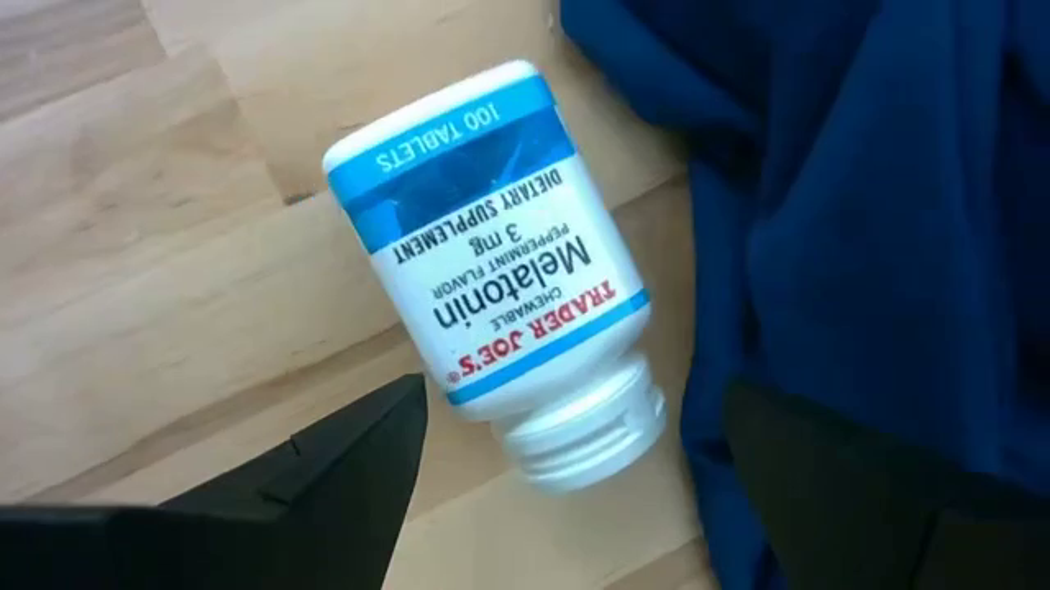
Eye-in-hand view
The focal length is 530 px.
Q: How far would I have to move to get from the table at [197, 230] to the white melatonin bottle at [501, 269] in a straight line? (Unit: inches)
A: 3.3 in
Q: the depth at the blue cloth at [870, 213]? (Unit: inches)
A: Estimated at 3.6 in.
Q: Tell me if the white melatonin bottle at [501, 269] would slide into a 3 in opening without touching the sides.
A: yes
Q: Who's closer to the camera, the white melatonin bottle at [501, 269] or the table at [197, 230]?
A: The white melatonin bottle.
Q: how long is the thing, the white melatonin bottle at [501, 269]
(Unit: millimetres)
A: About 83 mm.
